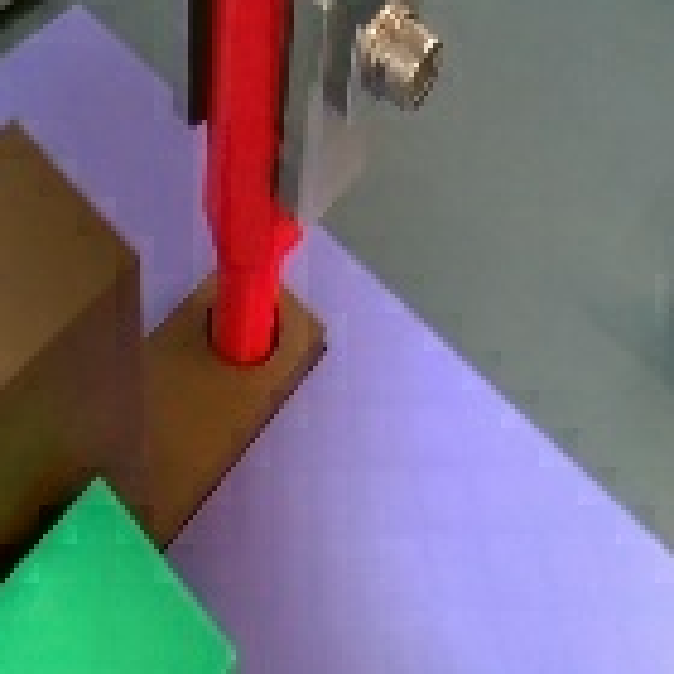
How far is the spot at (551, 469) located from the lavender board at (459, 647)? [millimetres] Approximately 44 mm.
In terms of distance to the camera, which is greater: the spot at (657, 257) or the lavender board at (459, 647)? The spot at (657, 257), by depth.
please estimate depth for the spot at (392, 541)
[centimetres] 18.0 cm, roughly.
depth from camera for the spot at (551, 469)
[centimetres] That's 19.6 cm.
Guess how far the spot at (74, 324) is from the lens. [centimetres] Estimated at 9.8 cm.
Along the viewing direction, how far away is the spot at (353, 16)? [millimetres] I'd estimate 117 mm.
